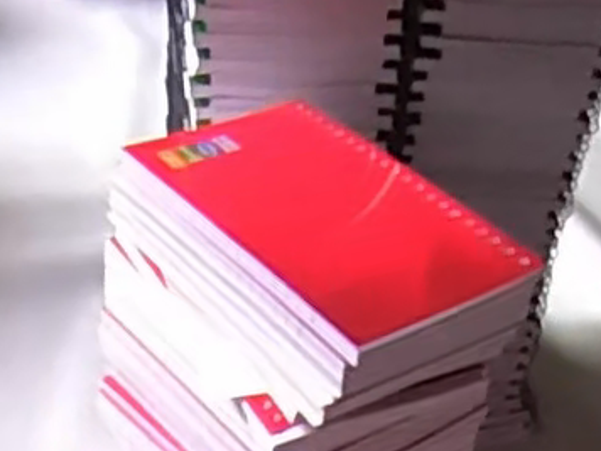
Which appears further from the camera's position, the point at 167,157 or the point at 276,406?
the point at 167,157

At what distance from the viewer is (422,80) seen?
477mm

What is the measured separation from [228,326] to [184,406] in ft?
0.192

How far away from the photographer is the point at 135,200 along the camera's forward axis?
38.6 cm

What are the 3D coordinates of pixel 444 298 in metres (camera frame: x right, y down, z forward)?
(0.044, 0.022, 0.331)

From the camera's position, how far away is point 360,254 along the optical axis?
33.7 centimetres

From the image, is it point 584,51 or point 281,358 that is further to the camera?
point 584,51

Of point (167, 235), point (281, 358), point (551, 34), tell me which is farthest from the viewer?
point (551, 34)

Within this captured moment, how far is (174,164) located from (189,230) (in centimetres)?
3.3

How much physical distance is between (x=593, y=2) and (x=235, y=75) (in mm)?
155

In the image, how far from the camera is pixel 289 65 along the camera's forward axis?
1.508ft

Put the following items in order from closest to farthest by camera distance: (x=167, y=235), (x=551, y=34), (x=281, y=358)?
(x=281, y=358) → (x=167, y=235) → (x=551, y=34)

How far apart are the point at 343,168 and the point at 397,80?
0.314 feet

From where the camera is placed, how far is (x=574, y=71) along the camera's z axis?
1.568 feet

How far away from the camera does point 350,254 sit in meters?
0.337

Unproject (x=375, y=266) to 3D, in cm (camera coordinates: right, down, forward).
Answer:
(2.3, 1.2, 33.2)

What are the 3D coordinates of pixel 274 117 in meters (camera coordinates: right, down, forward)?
(-0.010, -0.041, 0.414)

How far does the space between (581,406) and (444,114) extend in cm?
24.2

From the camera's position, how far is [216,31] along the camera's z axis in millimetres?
447

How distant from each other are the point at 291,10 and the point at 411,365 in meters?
0.182

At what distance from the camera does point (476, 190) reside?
20.39 inches

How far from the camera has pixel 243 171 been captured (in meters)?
0.381
